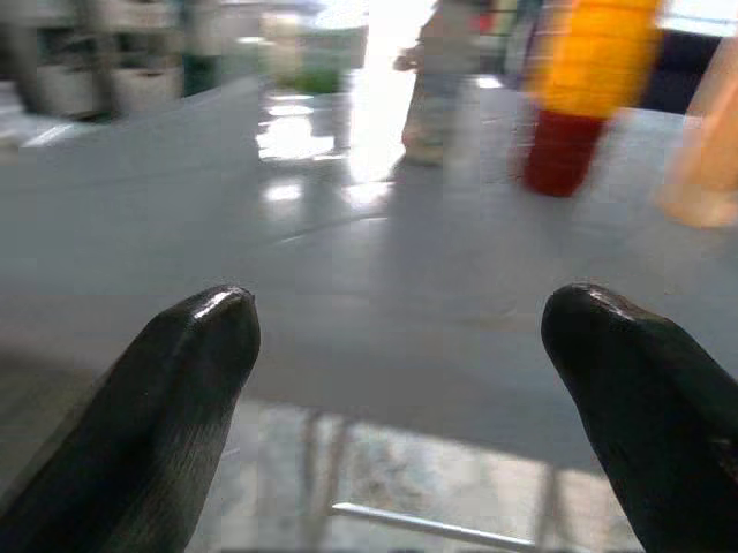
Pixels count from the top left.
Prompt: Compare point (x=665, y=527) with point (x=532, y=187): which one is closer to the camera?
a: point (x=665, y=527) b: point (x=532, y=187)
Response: a

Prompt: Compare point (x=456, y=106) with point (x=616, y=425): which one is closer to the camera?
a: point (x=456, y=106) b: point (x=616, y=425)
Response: b

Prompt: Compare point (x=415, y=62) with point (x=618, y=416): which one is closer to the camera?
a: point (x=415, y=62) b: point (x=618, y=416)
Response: b

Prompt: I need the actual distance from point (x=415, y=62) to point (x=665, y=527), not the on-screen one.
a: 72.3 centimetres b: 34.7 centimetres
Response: b

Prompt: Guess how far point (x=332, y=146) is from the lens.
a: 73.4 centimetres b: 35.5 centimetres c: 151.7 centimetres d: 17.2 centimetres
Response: b

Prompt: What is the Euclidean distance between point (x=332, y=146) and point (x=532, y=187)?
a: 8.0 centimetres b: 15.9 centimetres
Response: b

